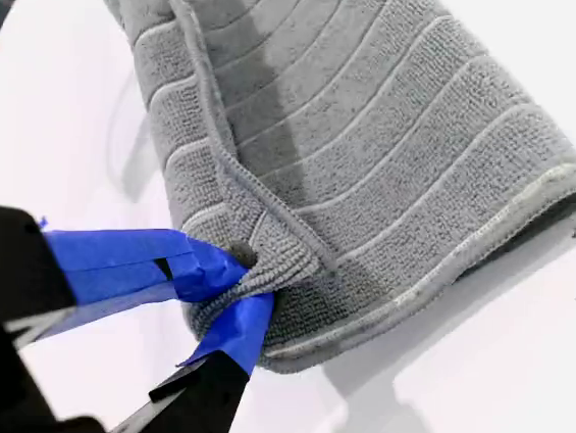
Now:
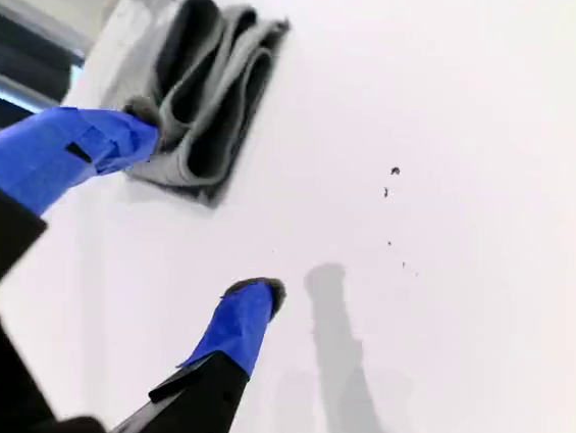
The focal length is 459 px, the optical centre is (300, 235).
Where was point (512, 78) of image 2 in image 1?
out of view
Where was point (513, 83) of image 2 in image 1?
out of view
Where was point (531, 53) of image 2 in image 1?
out of view
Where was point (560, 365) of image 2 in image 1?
out of view
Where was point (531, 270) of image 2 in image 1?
out of view
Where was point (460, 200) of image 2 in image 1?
out of view
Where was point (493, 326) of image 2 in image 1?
out of view
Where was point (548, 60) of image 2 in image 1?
out of view
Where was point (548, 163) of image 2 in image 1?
out of view
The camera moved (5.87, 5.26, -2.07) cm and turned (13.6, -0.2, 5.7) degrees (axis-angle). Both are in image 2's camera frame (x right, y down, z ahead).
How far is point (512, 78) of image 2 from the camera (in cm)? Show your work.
Same point in image 1: out of view, so can't triangulate
Depth by eye ≈ 13.1 cm
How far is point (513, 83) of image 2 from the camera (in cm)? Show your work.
Same point in image 1: out of view, so can't triangulate
Depth by eye ≈ 13.1 cm
